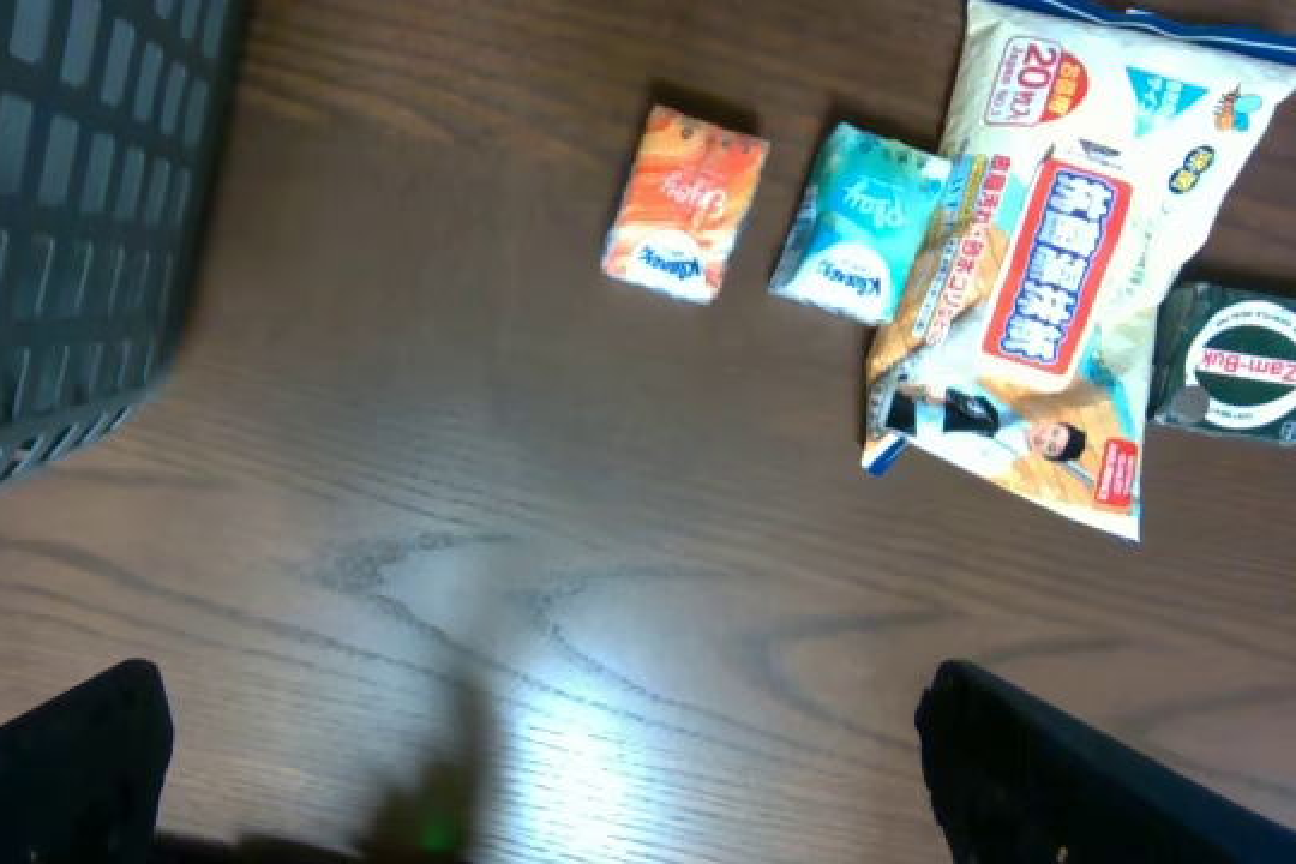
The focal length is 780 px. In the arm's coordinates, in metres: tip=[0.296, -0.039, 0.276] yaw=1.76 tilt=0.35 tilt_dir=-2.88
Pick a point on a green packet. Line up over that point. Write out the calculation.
Green packet: pixel (1227, 363)
Spot straight below the gripper: (550, 441)
Gap right in the picture ≈ 0.296 m
Gap up in the picture ≈ 0.040 m
Picture right, in the arm's axes = (cos(yaw), sin(yaw)) = (cos(1.76), sin(1.76)) = (-0.188, 0.982)
Picture up, in the arm's axes = (-sin(yaw), cos(yaw)) = (-0.982, -0.188)
Move = gap right · picture right + gap up · picture up = 0.296 · (-0.188, 0.982) + 0.040 · (-0.982, -0.188) = (-0.095, 0.283) m
New position = tip + move = (0.296, -0.039) + (-0.095, 0.283) = (0.201, 0.244) m
Distance to move = √((-0.095)² + 0.283²) = 0.299 m
Lined up before the move (within 0.02 m)? 0.299 ≥ 0.02, so no
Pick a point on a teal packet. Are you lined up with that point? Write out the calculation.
Teal packet: pixel (879, 181)
Spot straight below the gripper: (550, 441)
Gap right in the picture ≈ 0.137 m
Gap up in the picture ≈ 0.115 m
Picture right, in the arm's axes = (cos(yaw), sin(yaw)) = (cos(1.76), sin(1.76)) = (-0.188, 0.982)
Picture up, in the arm's axes = (-sin(yaw), cos(yaw)) = (-0.982, -0.188)
Move = gap right · picture right + gap up · picture up = 0.137 · (-0.188, 0.982) + 0.115 · (-0.982, -0.188) = (-0.139, 0.113) m
New position = tip + move = (0.296, -0.039) + (-0.139, 0.113) = (0.157, 0.074) m
Distance to move = √((-0.139)² + 0.113²) = 0.179 m
Lined up (within 0.02 m)? 0.179 ≥ 0.02, so no
